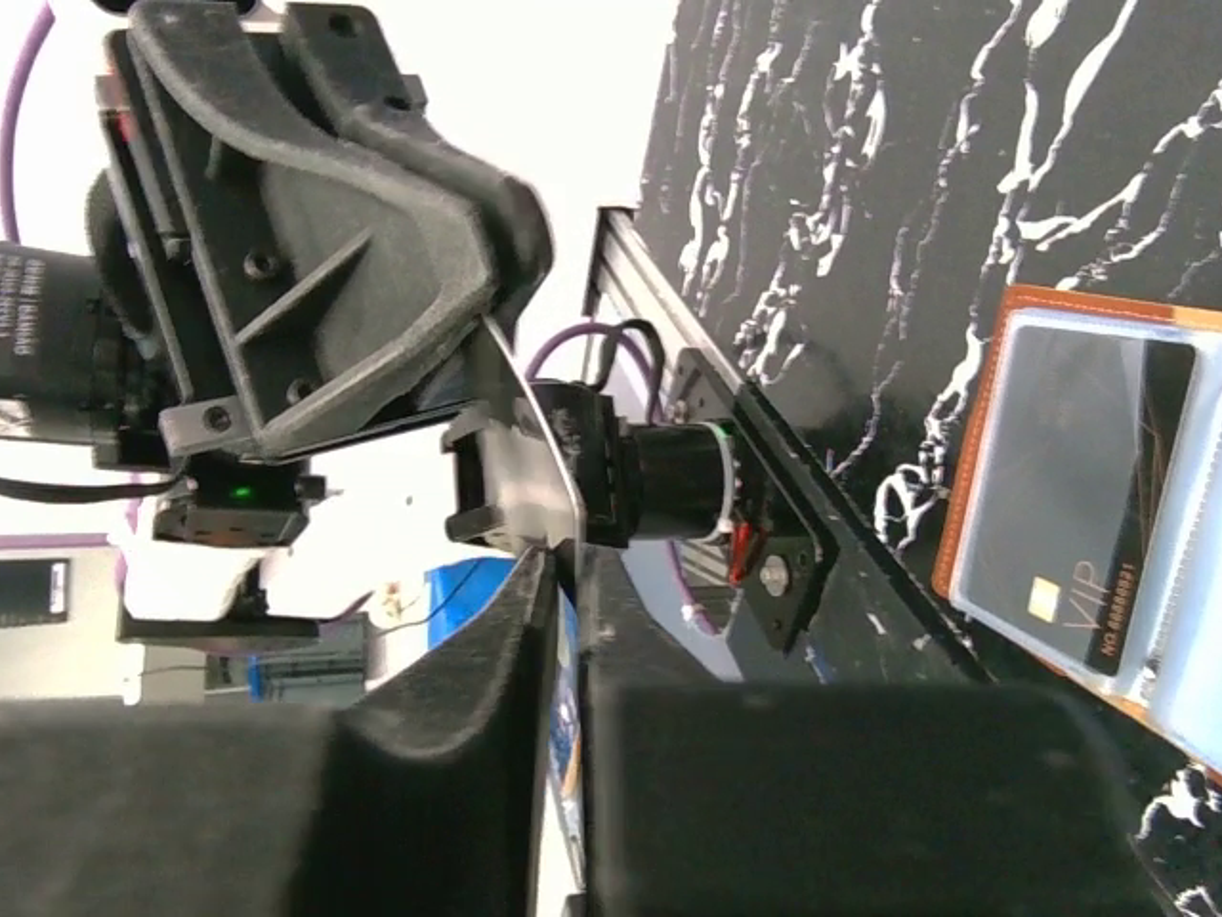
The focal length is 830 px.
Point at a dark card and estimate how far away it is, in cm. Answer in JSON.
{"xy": [1091, 396], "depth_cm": 21.8}
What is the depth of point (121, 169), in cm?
18.3
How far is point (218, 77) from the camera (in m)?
0.16
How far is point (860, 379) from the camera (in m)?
0.34
